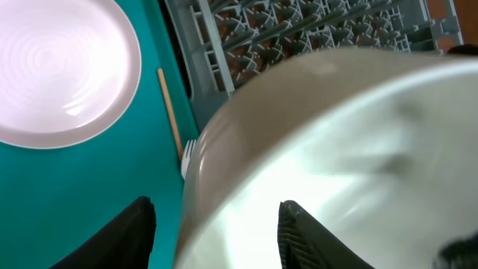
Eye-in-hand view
If the camera wanted to lean toward the teal tray at <18, 202>, which way would it lean, left or right? -> Left
Pushed sideways the long way to the frame's border, which border does the teal tray at <18, 202> hit, right or left? -> Right
